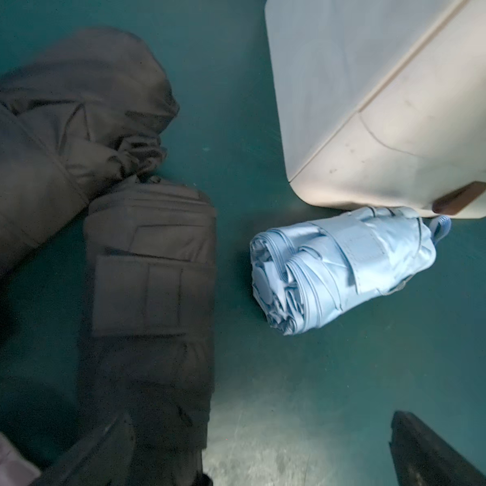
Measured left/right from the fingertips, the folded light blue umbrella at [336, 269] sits 4.1 cm right.
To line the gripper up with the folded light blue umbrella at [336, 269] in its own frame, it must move 1.4 cm up.
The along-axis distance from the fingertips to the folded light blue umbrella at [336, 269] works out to 7.1 cm.
